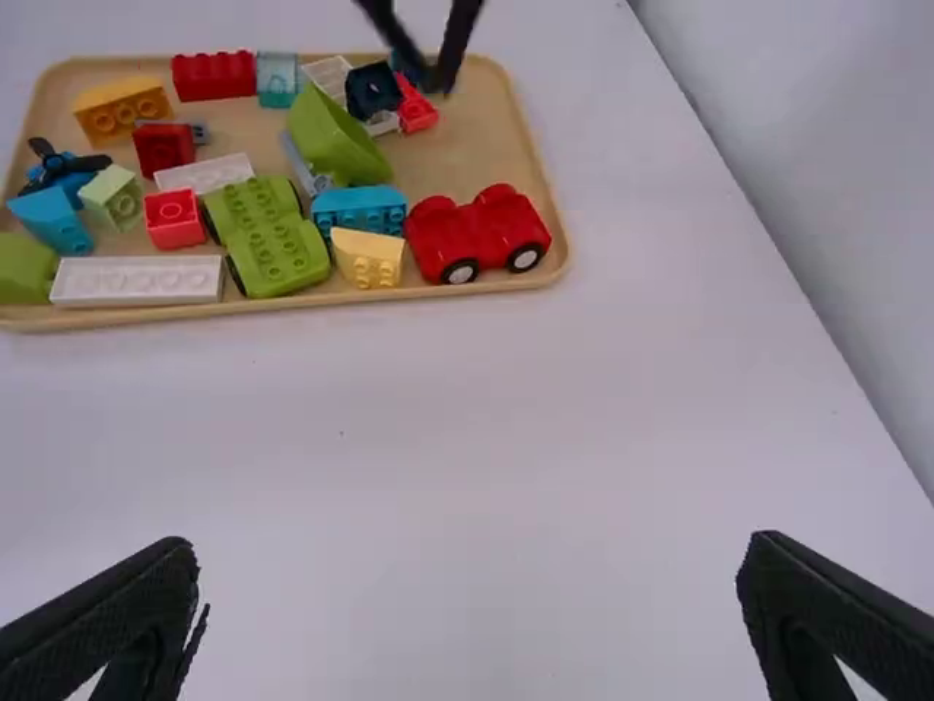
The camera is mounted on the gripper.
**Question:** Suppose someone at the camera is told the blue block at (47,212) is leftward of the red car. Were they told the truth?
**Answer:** Yes

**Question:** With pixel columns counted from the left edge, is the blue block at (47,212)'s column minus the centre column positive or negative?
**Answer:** Negative

